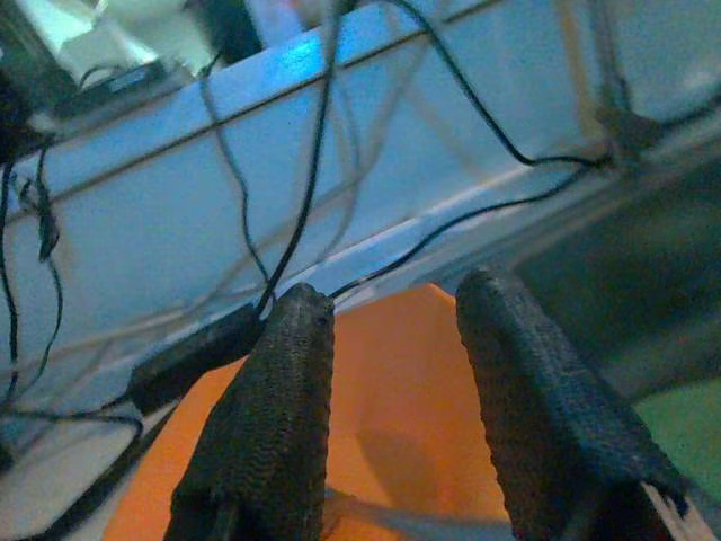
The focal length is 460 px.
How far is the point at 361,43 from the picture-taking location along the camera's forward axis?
1.288ft

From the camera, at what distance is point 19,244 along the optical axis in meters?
0.40

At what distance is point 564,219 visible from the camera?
42.6 cm

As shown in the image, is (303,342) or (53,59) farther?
(53,59)

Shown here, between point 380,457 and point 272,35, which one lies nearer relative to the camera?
point 380,457

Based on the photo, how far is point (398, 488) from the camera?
213 mm

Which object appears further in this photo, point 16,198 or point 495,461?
point 16,198

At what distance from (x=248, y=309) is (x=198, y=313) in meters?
0.05

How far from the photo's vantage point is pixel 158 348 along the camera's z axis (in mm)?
444

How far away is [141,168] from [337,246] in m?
0.19

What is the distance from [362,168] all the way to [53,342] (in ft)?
1.11

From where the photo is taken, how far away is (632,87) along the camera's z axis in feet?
1.58

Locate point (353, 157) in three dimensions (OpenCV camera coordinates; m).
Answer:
(-0.011, -0.109, 0.427)

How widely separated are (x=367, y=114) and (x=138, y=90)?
0.19m

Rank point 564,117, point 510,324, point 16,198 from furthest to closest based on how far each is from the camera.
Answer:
point 564,117, point 16,198, point 510,324

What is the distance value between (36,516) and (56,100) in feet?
1.05

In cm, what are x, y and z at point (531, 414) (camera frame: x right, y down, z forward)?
(2.4, 2.0, 6.5)

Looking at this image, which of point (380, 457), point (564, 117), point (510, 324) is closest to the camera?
point (510, 324)

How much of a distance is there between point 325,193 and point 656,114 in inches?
14.82

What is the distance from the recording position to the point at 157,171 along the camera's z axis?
1.311 ft

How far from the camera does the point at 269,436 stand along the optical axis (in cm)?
6.1

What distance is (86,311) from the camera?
43.1 cm

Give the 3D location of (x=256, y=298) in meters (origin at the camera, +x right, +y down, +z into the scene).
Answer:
(-0.106, 0.024, 0.446)
